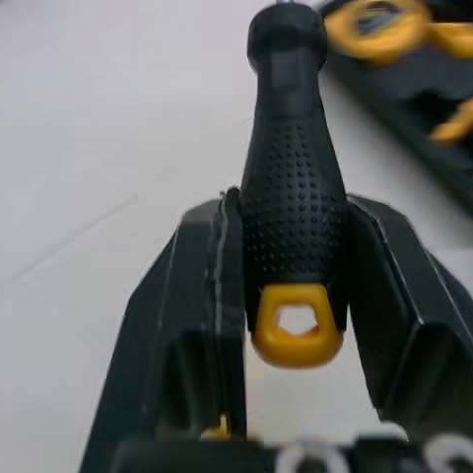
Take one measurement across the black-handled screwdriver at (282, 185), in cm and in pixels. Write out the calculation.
Actual span ≈ 2.2 cm
Endpoints: (241, 188), (342, 182)
Span in pixels = √((342 - 241)² + (188 - 182)²) = 101 px
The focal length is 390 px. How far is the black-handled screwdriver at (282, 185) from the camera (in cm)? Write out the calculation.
Distance from the camera = focal length · actual span / span in pixels = 390 · 2.2 / 101 = 8.5 cm
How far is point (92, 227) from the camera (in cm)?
28.9
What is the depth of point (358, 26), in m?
0.287
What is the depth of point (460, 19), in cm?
27.3
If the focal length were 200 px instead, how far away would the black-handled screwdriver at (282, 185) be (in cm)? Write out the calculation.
Distance from the camera = focal length · actual span / span in pixels = 200 · 2.2 / 101 = 4.4 cm
